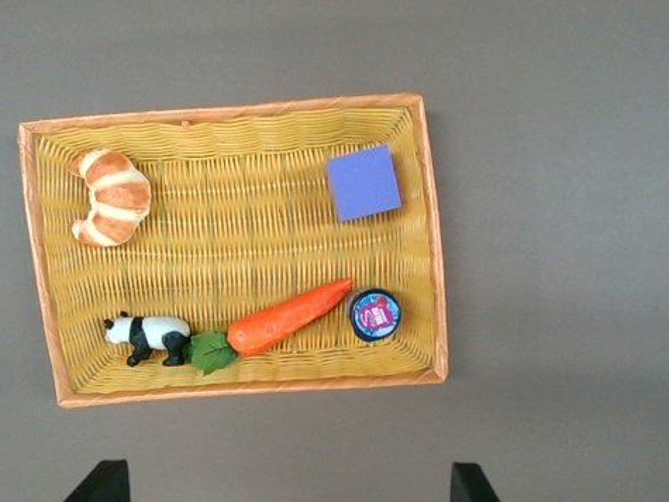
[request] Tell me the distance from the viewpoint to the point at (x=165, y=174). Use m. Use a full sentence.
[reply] Relative to the camera, the point at (x=165, y=174) sits at a depth of 0.588 m.
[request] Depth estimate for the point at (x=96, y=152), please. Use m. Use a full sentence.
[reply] In this image, the depth of the point at (x=96, y=152) is roughly 0.550 m.
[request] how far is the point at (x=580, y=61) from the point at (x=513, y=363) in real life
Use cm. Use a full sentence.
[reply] The distance from the point at (x=513, y=363) to the point at (x=580, y=61) is 33.0 cm.
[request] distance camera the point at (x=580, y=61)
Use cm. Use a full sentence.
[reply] In this image, the depth of the point at (x=580, y=61) is roughly 59.6 cm.
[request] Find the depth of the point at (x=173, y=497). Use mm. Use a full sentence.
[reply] The range from the camera to the point at (x=173, y=497) is 591 mm.
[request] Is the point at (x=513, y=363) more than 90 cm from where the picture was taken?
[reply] Nope
